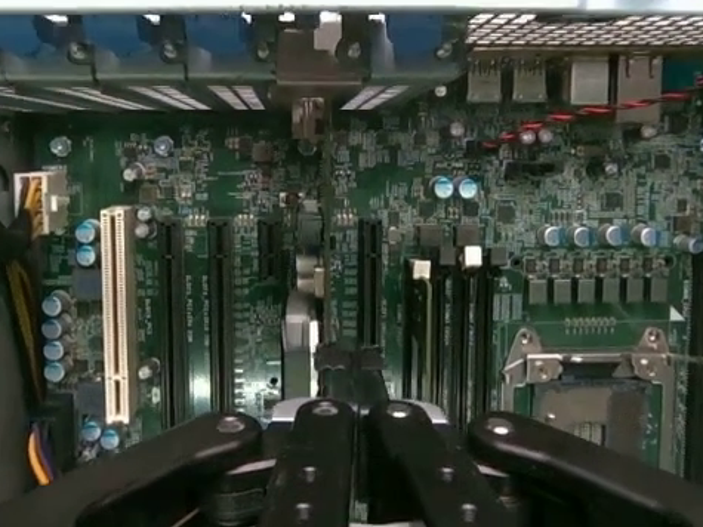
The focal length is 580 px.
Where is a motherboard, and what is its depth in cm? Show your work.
Position in the image: (515, 273)
Endpoints: (45, 264), (697, 277)
Size in the image = sqrt((697 - 45)**2 + (277 - 264)**2) = 652 px
Real size ~ 27.5 cm
Distance = focal length * real size / size in the image = 580 * 27.5 / 652 = 24.5 cm
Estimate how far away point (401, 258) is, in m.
0.24
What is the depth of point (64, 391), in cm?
24.0
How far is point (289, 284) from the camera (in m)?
0.24
